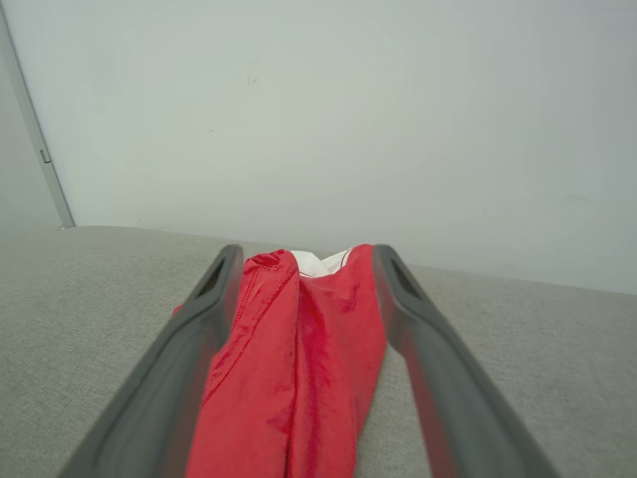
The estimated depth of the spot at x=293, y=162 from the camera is 63 centimetres.
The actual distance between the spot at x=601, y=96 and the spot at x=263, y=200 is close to 58 centimetres.
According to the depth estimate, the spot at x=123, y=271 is 42 centimetres from the camera.
